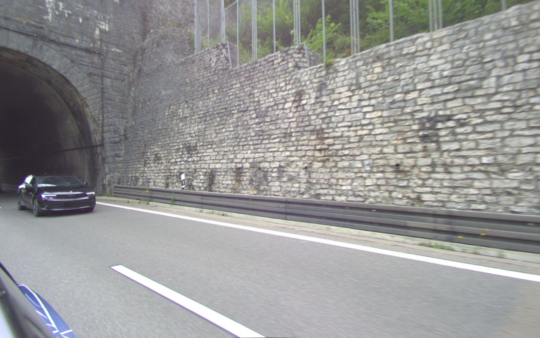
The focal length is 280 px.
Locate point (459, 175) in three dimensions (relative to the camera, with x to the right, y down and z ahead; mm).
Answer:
(4055, 145, 5890)

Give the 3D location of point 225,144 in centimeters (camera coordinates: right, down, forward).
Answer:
(-158, -90, 1111)

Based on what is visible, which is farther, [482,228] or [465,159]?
[465,159]

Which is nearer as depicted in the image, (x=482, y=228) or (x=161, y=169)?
(x=482, y=228)

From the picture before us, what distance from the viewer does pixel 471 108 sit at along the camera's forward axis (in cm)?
598

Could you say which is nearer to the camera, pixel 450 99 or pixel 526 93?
pixel 526 93

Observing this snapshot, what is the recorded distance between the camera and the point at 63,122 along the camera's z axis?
1947 centimetres

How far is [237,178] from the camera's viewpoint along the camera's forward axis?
33.7 ft

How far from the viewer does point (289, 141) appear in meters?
9.04

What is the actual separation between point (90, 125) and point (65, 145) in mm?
5385

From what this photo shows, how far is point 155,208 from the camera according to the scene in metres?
11.7

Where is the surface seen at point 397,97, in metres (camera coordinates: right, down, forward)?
(3.33, -1.73, 7.08)

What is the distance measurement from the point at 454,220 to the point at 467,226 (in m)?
0.23

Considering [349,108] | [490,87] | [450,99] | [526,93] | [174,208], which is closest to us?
[526,93]

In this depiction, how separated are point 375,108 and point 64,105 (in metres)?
19.2

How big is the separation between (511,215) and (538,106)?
2163 mm

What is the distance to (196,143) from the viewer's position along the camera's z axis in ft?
40.9

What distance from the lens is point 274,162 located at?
9.25 m

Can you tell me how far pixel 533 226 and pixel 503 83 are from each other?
2865 mm

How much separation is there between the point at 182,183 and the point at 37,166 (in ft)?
72.7

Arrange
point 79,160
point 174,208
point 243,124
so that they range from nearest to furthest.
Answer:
point 243,124, point 174,208, point 79,160

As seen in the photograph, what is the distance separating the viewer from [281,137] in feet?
30.5

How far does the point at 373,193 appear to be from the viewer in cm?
699
